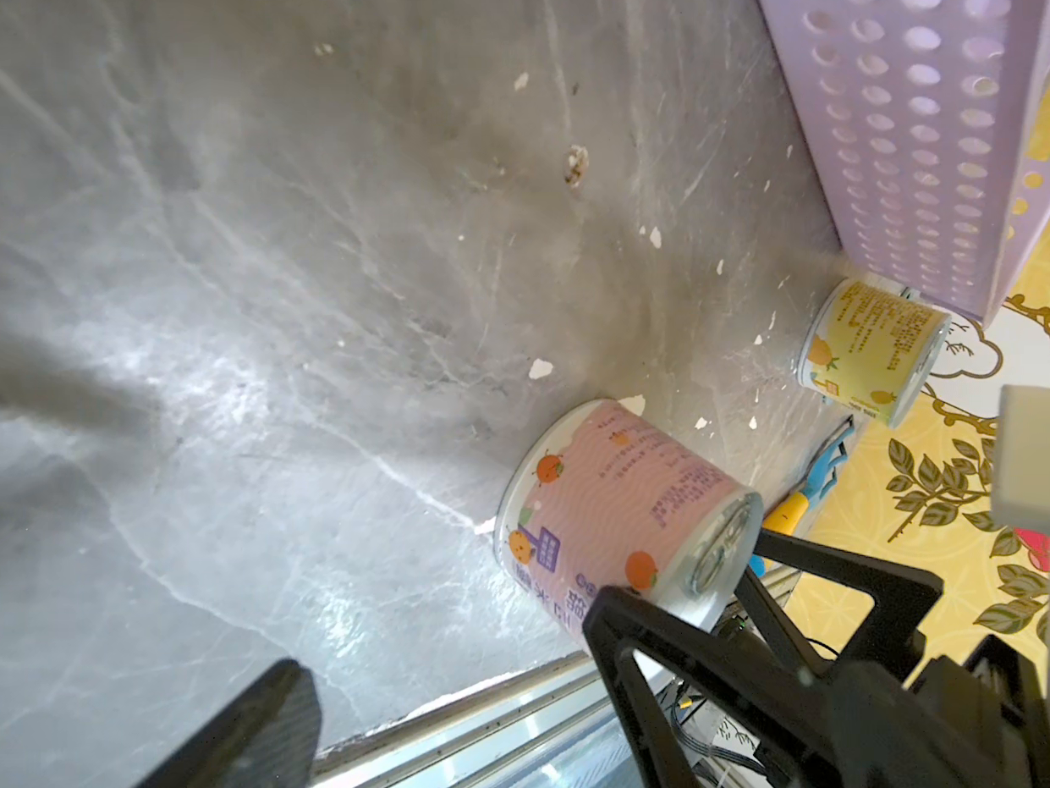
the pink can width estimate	8.5 centimetres.
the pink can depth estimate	17.3 centimetres.
